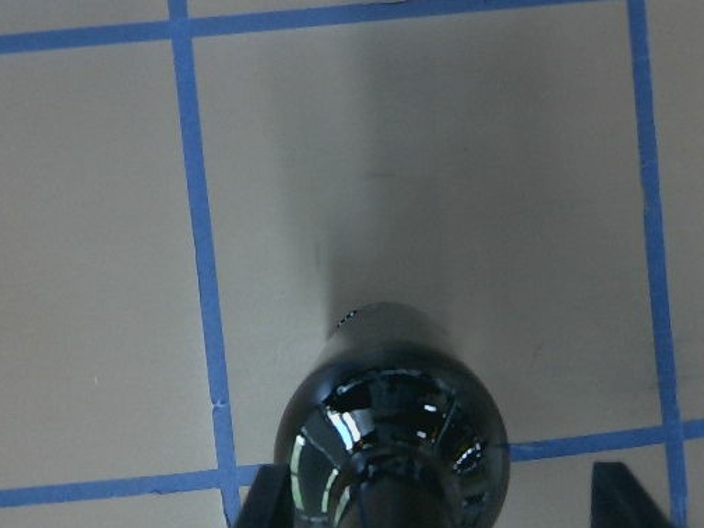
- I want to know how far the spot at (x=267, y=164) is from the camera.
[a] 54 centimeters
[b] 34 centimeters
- b
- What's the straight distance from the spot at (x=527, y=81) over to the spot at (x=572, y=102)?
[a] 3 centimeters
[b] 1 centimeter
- a
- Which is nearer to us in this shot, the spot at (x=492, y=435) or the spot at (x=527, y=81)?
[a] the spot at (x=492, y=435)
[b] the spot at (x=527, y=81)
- a
